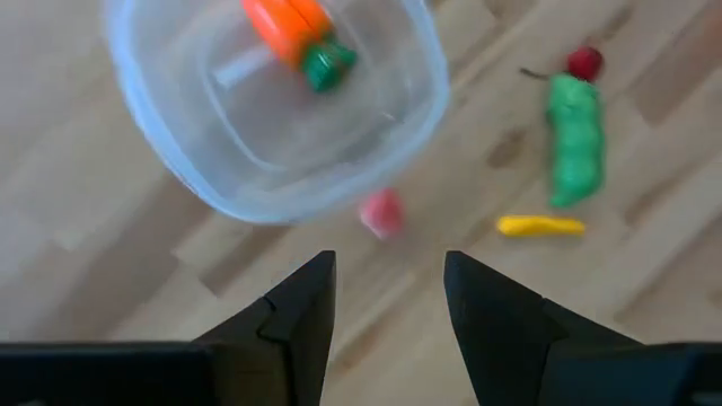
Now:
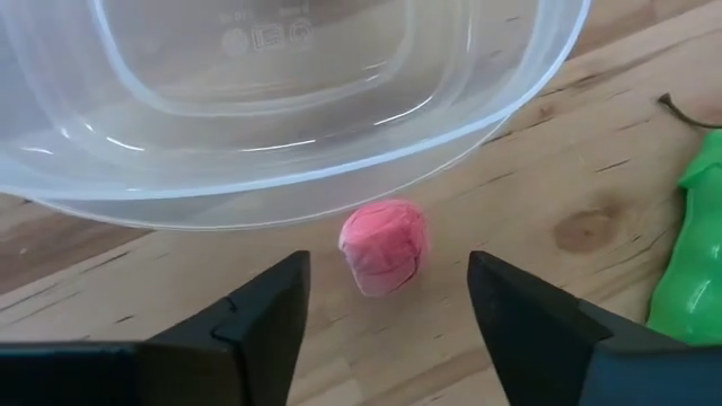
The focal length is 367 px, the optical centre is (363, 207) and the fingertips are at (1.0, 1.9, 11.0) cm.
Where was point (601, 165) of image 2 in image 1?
[501, 117]
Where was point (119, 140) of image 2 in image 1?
[265, 190]
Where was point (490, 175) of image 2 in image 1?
[444, 141]
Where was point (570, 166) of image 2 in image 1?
[485, 123]
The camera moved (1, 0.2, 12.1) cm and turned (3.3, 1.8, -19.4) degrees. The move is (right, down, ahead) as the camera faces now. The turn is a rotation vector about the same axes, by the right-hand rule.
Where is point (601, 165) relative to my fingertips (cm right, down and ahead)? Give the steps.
Same point in image 1: (501, 117)
Lens distortion: small
With the camera's turn undone = (501, 117) rotated by (-3.3, -1.8, 19.4) degrees = (505, 187)
Disparity in x = 505 - 601 = -96 px
Pixels from centre = 505 - 363 = 142 px
Depth = (focal length * move right - pixels from centre * move ahead) / disparity = (367 * 1 - 142 * 12.1) / (-96) = (367 - 1718.2) / (-96) = -1351.2 / (-96) = 14.1 cm
Right of the camera: about 9.3 cm
Down from the camera: about -1.6 cm
From the fingertips = (right, down, depth) - fingertips = (9.3, -1.6, 14.1) - (1.0, 1.9, 11.0) = (8.3, -3.5, 3.1) cm
If I closed now, would that point be between the fingertips? no
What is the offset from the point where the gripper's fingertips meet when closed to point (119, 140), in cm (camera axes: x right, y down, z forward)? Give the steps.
Same point in image 1: (265, 190)
Lens distortion: small
With the camera's turn undone = (265, 190) rotated by (-3.3, -1.8, 19.4) degrees = (261, 177)
Disparity in x = 261 - 119 = 142 px
Pixels from centre = 261 - 363 = -102 px
Depth = (focal length * move right - pixels from centre * move ahead) / disparity = (367 * 1 - (-102) * 12.1) / 142 = (367 - (-1234.2)) / 142 = 1601.2 / 142 = 11.3 cm
Right of the camera = (x - centre x) * depth / focal length = (119 - 363) * 11.3 / 367 = -7.5 cm
Down from the camera = (y - centre y) * depth / focal length = (140 - 207) * 11.3 / 367 = -2.1 cm
From the fingertips = (right, down, depth) - fingertips = (-7.5, -2.1, 11.3) - (1.0, 1.9, 11.0) = (-8.5, -4.0, 0.3) cm
If I closed now, would that point be between the fingertips? no
